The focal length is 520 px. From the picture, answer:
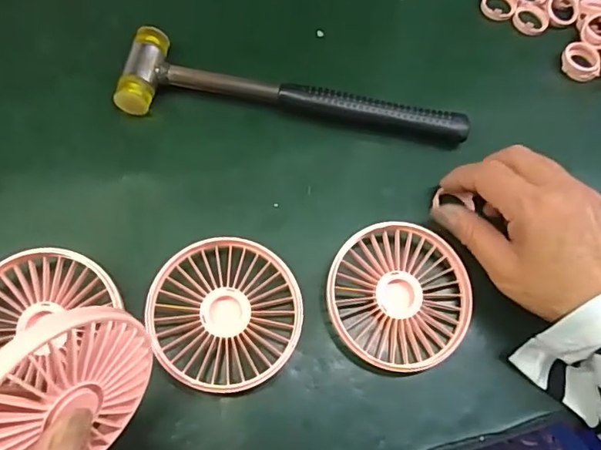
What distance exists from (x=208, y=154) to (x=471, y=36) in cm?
23.0

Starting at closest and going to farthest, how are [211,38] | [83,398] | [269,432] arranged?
1. [83,398]
2. [269,432]
3. [211,38]

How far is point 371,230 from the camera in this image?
12.76 inches

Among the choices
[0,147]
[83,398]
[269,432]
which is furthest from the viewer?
[0,147]

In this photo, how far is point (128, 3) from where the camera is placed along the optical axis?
397mm

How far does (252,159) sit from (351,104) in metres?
0.081

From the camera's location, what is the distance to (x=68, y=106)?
364 mm

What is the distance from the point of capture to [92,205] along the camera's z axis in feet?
1.111

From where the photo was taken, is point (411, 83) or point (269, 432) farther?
point (411, 83)

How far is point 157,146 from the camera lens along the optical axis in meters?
0.359

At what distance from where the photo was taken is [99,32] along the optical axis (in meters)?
0.387

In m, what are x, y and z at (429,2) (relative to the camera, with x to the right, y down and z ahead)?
(0.105, -0.181, 0.421)

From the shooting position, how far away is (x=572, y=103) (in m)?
0.396

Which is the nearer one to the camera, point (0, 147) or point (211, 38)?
point (0, 147)

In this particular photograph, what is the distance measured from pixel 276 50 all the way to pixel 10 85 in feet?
0.631

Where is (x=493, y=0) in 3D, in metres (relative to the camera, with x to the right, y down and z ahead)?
(0.156, -0.182, 0.419)

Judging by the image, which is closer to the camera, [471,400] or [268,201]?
[471,400]

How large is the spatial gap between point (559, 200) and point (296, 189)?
160 mm

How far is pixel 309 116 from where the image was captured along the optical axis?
0.371m

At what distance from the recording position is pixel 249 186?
350mm

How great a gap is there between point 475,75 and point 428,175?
0.097 meters

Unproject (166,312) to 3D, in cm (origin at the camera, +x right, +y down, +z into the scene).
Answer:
(-7.9, 5.2, 30.5)

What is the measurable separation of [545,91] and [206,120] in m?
0.258
